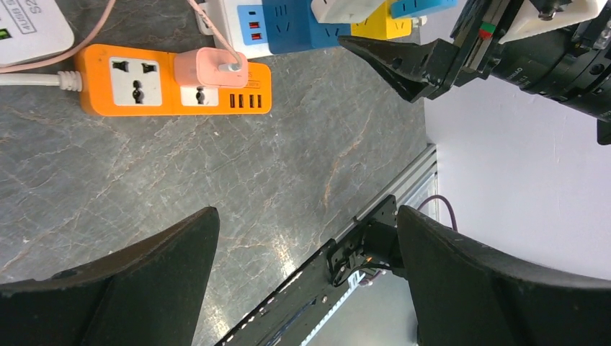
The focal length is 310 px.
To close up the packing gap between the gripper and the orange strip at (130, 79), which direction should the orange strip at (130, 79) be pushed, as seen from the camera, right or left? Right.
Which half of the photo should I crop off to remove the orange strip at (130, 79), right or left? Left.
